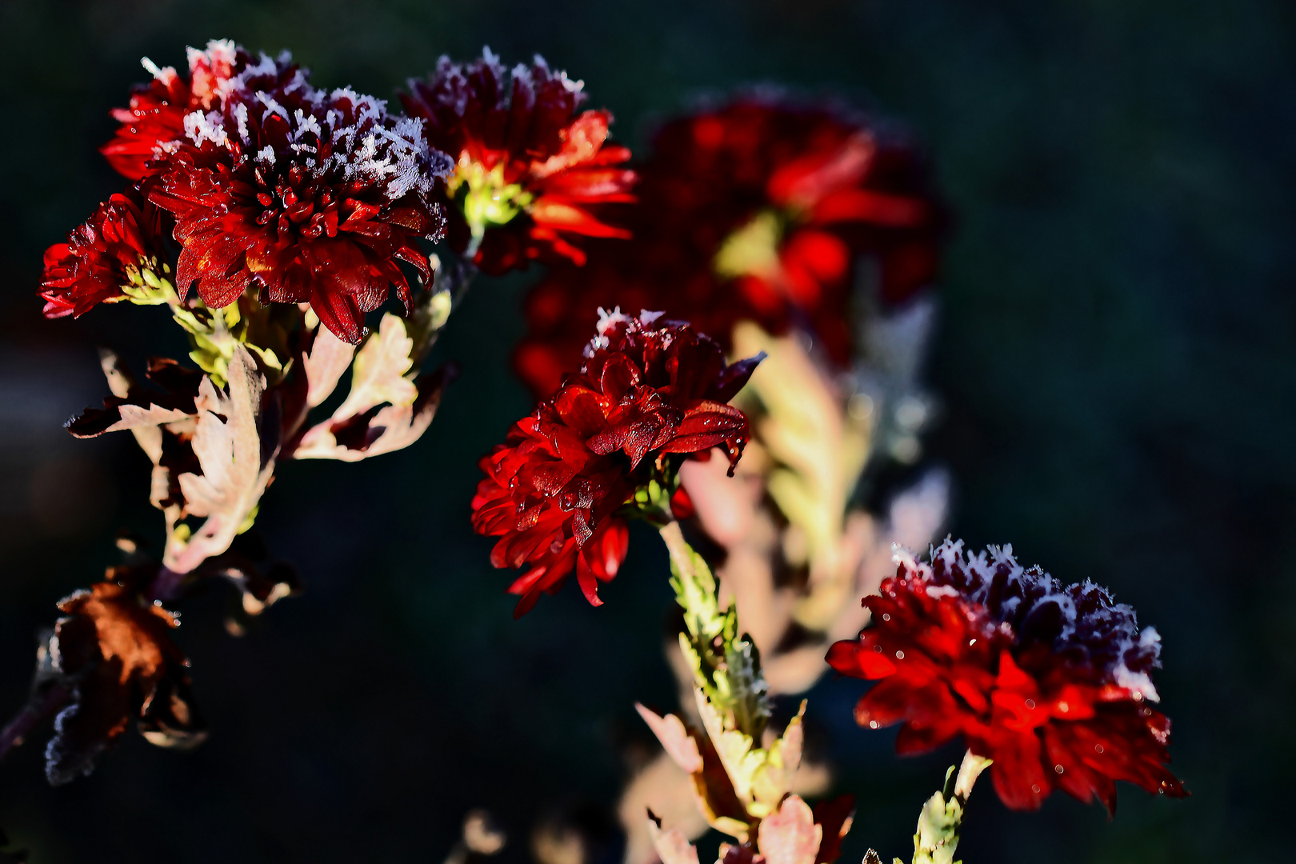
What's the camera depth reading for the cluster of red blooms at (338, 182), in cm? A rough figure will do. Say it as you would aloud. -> sixteen centimetres
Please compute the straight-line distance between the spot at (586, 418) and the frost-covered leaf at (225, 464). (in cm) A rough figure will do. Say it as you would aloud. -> five centimetres
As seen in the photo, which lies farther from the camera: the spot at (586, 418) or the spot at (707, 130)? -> the spot at (707, 130)
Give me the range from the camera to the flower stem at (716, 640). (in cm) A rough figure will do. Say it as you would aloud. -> eighteen centimetres
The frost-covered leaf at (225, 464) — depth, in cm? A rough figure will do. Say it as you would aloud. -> seventeen centimetres
